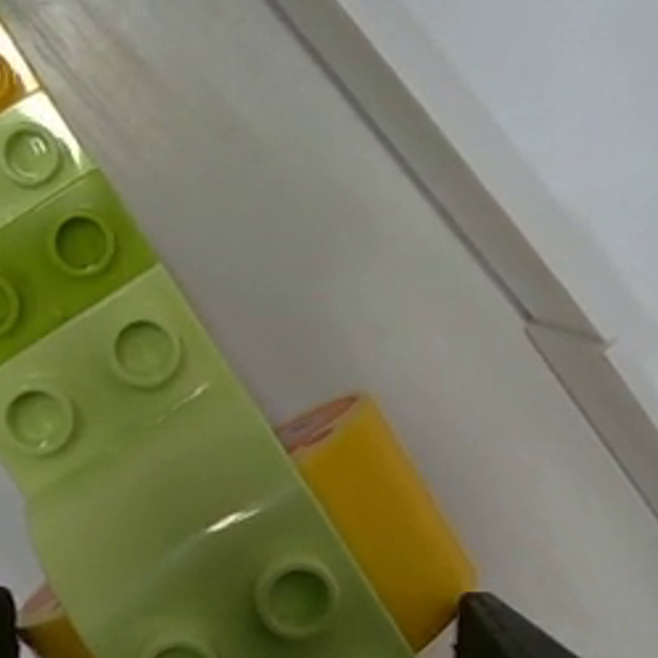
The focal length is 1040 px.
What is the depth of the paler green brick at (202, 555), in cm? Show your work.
Real span ≈ 3.2 cm
Edge pixels: (82, 632), (305, 491)
Span in pixels = √((305 − 82)² + (632 − 491)²) = 264 px
Depth = focal length × real span / span in pixels = 1040 × 3.2 / 264 = 12.6 cm
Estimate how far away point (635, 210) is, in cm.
23.0
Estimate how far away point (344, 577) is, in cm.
12.0
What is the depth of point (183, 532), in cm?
12.3
